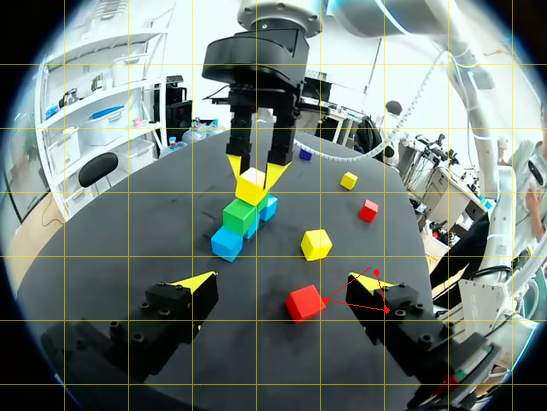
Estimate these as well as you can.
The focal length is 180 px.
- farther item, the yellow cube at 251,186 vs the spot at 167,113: spot at 167,113
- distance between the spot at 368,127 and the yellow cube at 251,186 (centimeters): 125
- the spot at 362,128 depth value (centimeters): 113
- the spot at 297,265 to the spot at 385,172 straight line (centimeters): 57
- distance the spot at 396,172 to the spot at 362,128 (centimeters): 66
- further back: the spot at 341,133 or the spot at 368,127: spot at 341,133
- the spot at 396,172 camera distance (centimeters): 65
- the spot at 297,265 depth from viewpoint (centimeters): 24
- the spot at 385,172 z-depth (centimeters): 60
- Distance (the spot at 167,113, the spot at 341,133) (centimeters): 227
